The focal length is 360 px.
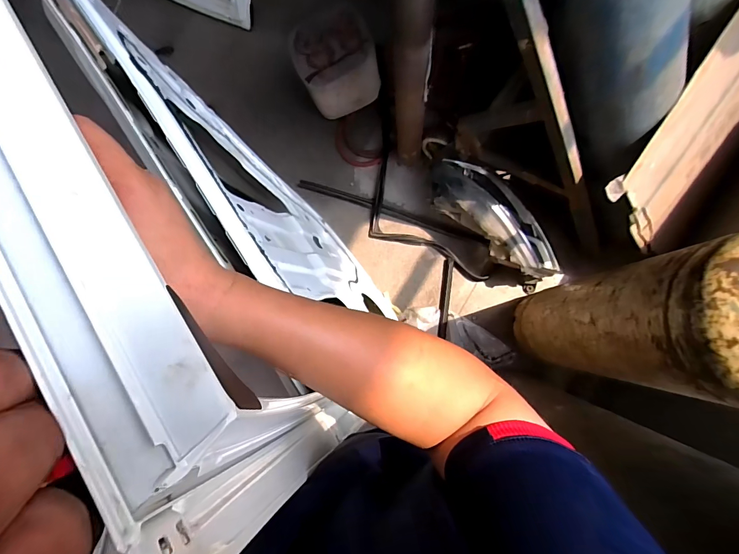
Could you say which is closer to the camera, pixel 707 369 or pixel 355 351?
pixel 355 351

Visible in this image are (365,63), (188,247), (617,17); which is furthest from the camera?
(365,63)

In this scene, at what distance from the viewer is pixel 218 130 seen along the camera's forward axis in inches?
35.59

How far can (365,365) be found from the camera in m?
0.26

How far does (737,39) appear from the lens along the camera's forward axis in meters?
0.77

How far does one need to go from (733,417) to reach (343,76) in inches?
52.29

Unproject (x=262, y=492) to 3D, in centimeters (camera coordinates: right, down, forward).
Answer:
(-6.7, 13.6, 22.4)

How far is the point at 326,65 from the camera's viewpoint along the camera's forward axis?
126.2cm

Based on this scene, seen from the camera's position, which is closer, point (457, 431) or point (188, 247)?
point (188, 247)

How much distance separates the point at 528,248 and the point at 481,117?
1.470 ft

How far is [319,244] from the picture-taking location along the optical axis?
958 mm

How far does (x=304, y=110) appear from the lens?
1.56m

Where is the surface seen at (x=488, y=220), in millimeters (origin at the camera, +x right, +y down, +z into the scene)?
(388, -182, 1177)

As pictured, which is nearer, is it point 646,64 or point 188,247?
point 188,247

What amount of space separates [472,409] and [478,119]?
44.16 inches

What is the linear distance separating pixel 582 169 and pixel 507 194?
27.6 cm

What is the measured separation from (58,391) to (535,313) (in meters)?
1.14

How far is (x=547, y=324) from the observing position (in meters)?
0.98

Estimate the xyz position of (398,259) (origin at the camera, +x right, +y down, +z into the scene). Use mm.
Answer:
(115, -67, 1408)

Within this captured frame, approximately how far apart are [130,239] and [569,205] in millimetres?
1215

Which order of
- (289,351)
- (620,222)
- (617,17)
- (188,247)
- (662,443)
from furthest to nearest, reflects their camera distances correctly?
1. (620,222)
2. (617,17)
3. (662,443)
4. (289,351)
5. (188,247)

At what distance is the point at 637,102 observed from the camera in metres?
0.78

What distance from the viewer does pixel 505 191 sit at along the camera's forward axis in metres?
1.23
